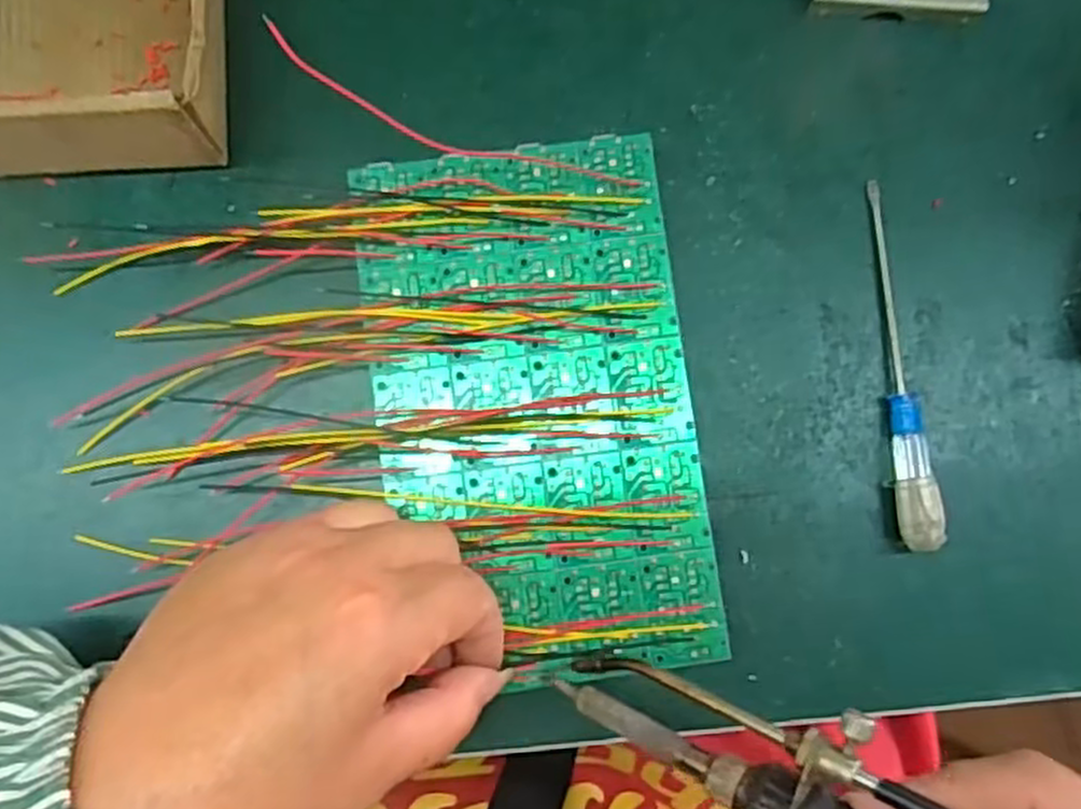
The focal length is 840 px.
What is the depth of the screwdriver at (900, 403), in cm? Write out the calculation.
Edges: (867, 181), (928, 551)
Actual span parallel to the image plane: about 12.8 cm
Span in the image = sqrt((928 - 867)^2 + (551 - 181)^2) = 375 px
Depth = focal length * actual span / span in the image = 840 * 12.8 / 375 = 28.7 cm
